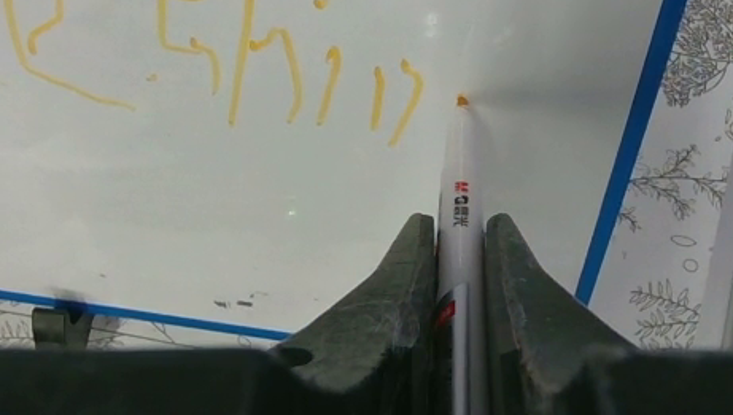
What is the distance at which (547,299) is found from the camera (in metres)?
0.10

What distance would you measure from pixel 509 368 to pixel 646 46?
0.393 ft

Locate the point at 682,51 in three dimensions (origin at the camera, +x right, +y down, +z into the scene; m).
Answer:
(0.147, -0.072, 0.297)

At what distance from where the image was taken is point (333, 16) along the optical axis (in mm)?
180

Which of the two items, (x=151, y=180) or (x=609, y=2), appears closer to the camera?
(x=609, y=2)

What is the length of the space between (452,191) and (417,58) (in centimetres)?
5.7

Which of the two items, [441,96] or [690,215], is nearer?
[441,96]

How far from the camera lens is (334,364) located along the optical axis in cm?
7.5

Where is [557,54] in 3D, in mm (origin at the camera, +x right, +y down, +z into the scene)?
(49, -39, 171)

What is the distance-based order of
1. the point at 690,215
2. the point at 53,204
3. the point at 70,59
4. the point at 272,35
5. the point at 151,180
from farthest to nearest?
the point at 690,215 → the point at 53,204 → the point at 151,180 → the point at 70,59 → the point at 272,35

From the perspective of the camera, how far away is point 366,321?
91 millimetres

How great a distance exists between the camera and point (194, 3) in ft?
0.61

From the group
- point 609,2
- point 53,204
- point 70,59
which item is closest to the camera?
point 609,2

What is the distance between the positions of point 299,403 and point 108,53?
0.19 meters

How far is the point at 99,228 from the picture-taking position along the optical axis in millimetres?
271

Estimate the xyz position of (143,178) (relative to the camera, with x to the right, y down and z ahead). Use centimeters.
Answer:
(-7.4, -1.0, 24.5)

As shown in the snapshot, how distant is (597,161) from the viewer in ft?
0.64

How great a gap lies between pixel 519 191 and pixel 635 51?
0.196ft

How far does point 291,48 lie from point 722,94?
213 millimetres

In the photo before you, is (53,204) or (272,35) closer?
(272,35)

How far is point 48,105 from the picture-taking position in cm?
22.9

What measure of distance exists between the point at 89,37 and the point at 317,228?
0.09 m

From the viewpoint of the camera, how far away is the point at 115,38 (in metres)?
0.20
